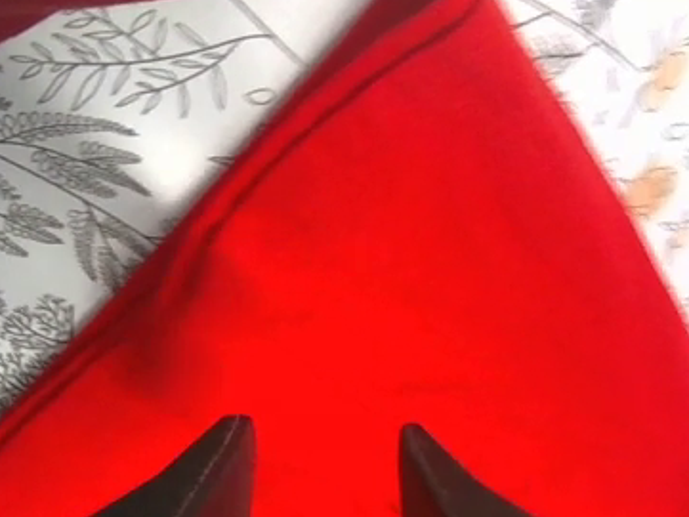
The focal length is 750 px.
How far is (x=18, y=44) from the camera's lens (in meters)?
0.144

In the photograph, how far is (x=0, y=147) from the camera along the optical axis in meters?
0.150

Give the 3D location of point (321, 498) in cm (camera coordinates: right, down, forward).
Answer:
(-0.7, 7.7, 23.4)

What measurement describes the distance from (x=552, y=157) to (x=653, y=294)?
0.081 m

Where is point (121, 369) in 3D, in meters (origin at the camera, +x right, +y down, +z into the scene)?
(-0.054, 0.027, 0.177)

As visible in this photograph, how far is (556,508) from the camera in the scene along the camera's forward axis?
29.7 centimetres

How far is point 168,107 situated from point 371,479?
0.452 ft

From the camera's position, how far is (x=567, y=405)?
26.5 centimetres

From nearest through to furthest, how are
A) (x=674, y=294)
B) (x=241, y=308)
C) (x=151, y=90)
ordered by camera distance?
(x=151, y=90) → (x=241, y=308) → (x=674, y=294)

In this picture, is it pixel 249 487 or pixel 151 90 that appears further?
pixel 151 90

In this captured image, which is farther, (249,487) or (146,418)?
(146,418)

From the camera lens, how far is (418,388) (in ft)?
0.752

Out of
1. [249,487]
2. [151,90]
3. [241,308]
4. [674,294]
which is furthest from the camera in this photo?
[674,294]

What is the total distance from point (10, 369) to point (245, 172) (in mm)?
71

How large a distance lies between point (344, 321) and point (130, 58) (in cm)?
8.7

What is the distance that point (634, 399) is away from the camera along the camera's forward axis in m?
0.282

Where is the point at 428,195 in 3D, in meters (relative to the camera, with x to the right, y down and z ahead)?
(0.022, -0.016, 0.197)

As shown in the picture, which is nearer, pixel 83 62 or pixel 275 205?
pixel 83 62

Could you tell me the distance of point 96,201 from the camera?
16.3 cm

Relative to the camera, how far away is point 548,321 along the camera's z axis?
23.9 centimetres

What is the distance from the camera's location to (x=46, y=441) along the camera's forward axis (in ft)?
0.577

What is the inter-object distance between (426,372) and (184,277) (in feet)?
0.285

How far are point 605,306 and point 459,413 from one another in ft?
0.196
